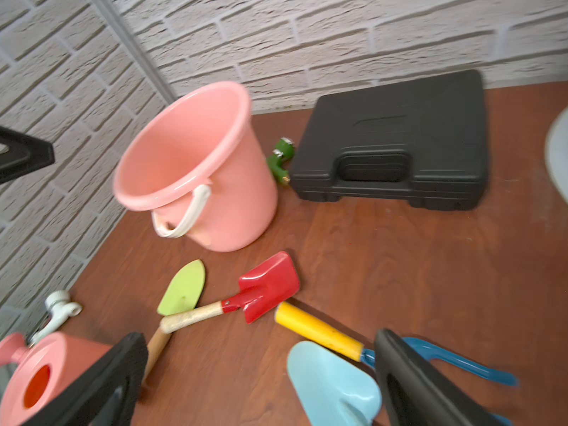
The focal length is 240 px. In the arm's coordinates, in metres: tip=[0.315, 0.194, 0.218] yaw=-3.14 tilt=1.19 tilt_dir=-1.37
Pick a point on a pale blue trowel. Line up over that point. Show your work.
Pale blue trowel: pixel (339, 394)
Going straight down, the gripper lands at: (352, 390)
Error right in the image ≈ -0.014 m
Error up in the image ≈ -0.002 m
Image right, in the arm's axes = (cos(yaw), sin(yaw)) = (cos(-3.14), sin(-3.14)) = (-1.000, -0.002)
Image up, in the arm's axes = (-sin(yaw), cos(yaw)) = (0.002, -1.000)
Move = error right × image right + error up × image up = -0.014 × (-1.000, -0.002) + (-0.002) × (0.002, -1.000) = (0.014, 0.002) m
Target = tip + move = (0.315, 0.194) + (0.014, 0.002) = (0.329, 0.196) m
Distance to move = √(0.014² + 0.002²) = 0.014 m
Lined up before the move (within 0.02 m)? 0.014 < 0.02, so yes
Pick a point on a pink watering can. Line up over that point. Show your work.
Pink watering can: pixel (60, 358)
Going straight down, the gripper lands at: (352, 390)
Error right in the image ≈ -0.309 m
Error up in the image ≈ 0.027 m
Image right, in the arm's axes = (cos(yaw), sin(yaw)) = (cos(-3.14), sin(-3.14)) = (-1.000, -0.002)
Image up, in the arm's axes = (-sin(yaw), cos(yaw)) = (0.002, -1.000)
Move = error right × image right + error up × image up = -0.309 × (-1.000, -0.002) + 0.027 × (0.002, -1.000) = (0.309, -0.026) m
Target = tip + move = (0.315, 0.194) + (0.309, -0.026) = (0.624, 0.168) m
Distance to move = √(0.309² + (-0.026)²) = 0.310 m
Lined up before the move (within 0.02 m)? 0.310 ≥ 0.02, so no
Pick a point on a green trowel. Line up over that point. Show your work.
Green trowel: pixel (183, 293)
Going straight down, the gripper lands at: (352, 390)
Error right in the image ≈ -0.255 m
Error up in the image ≈ 0.134 m
Image right, in the arm's axes = (cos(yaw), sin(yaw)) = (cos(-3.14), sin(-3.14)) = (-1.000, -0.002)
Image up, in the arm's axes = (-sin(yaw), cos(yaw)) = (0.002, -1.000)
Move = error right × image right + error up × image up = -0.255 × (-1.000, -0.002) + 0.134 × (0.002, -1.000) = (0.255, -0.133) m
Target = tip + move = (0.315, 0.194) + (0.255, -0.133) = (0.570, 0.061) m
Distance to move = √(0.255² + (-0.133)²) = 0.288 m
Lined up before the move (within 0.02 m)? 0.288 ≥ 0.02, so no
